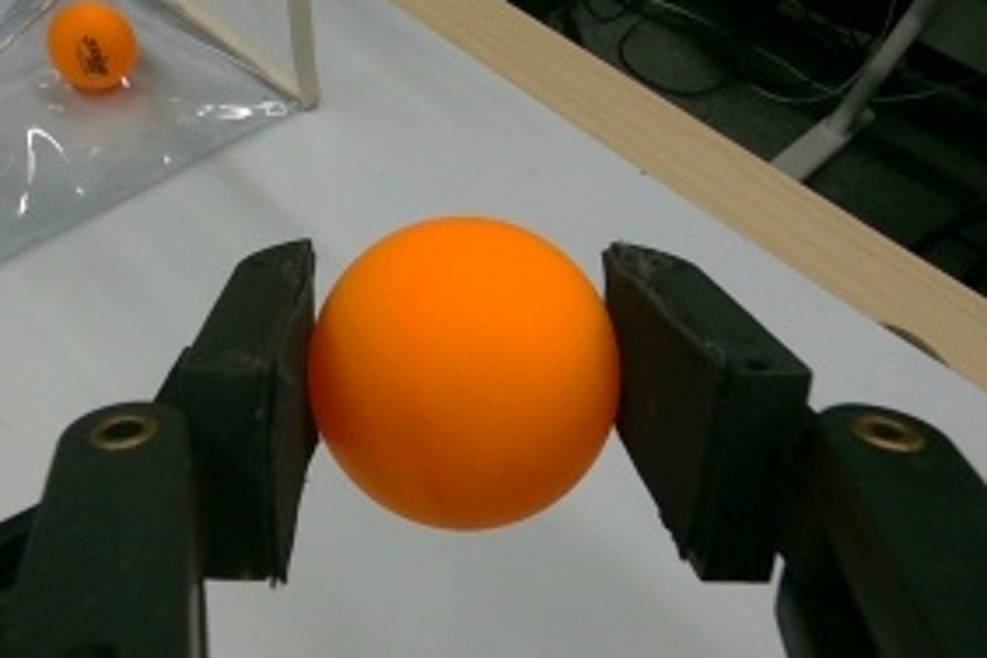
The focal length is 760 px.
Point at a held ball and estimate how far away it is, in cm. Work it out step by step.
Location: (92, 47)
Edges: (47, 47), (138, 47)
Span in the image = 138 − 47 = 91 px
Physical span ≈ 4.0 cm
Depth = focal length × physical span ÷ span in the image = 760 × 4.0 ÷ 91 = 33.4 cm
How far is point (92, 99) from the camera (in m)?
0.36
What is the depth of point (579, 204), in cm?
35.9
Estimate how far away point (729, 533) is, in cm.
7.5
